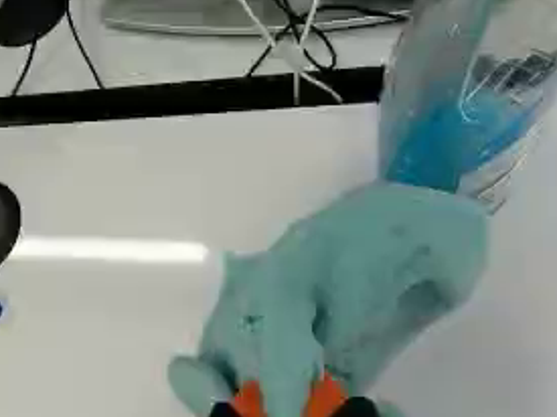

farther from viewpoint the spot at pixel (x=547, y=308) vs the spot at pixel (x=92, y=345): the spot at pixel (x=92, y=345)
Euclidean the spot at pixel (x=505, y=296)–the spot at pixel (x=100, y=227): 0.30 m
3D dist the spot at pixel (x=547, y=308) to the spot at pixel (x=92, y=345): 0.31 m
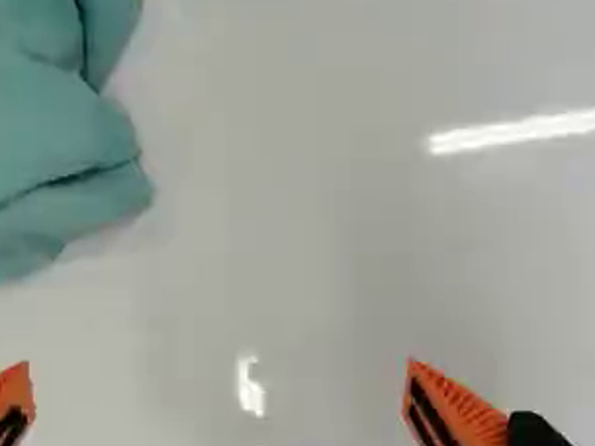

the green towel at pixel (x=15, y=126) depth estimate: 0.28 m
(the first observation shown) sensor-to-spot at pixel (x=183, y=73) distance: 0.42 m
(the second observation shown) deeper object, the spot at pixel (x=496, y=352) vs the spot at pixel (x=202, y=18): the spot at pixel (x=202, y=18)
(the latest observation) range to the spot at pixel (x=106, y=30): 0.35 m
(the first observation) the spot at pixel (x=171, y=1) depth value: 0.44 m
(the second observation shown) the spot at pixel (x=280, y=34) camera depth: 0.36 m
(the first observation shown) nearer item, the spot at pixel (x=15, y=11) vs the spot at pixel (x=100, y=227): the spot at pixel (x=100, y=227)
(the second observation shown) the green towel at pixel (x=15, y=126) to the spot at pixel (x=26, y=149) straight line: 0.02 m
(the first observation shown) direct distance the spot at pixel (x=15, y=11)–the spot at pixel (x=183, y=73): 0.19 m
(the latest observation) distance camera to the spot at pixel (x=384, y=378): 0.29 m
